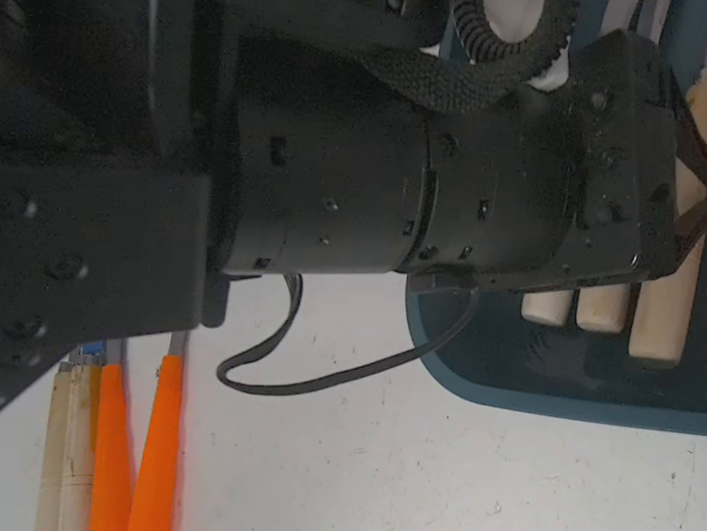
(1) Which one is more distant from the lens: the surface at 477,201 or the surface at 702,315? Answer in a sentence.
Solution: Depth comparison of the surface at 477,201 and the surface at 702,315: the farther is the surface at 702,315.
(2) Which one is more distant from the lens: the surface at 113,265 or the surface at 305,207? Answer in a sentence.
Solution: Depth comparison of the surface at 113,265 and the surface at 305,207: the farther is the surface at 305,207.
(3) Which one is more distant from the lens: the surface at 542,431 or the surface at 205,373? Answer in a sentence.
Solution: Depth comparison of the surface at 542,431 and the surface at 205,373: the farther is the surface at 205,373.
(4) What is the depth value of the surface at 293,264? Answer in a sentence.
Solution: The surface at 293,264 appears at a camera distance of 158 millimeters.
(5) Measure how far the surface at 113,265 and the surface at 293,264 are from each other. Answer in a sentence.
Solution: The vector from the surface at 113,265 to the surface at 293,264 has a length of 41 millimeters.
(6) What's the spatial distance between the surface at 542,431 and the surface at 305,207? Answer in a sentence.
Solution: distance from the surface at 542,431 to the surface at 305,207 is roughly 204 millimeters
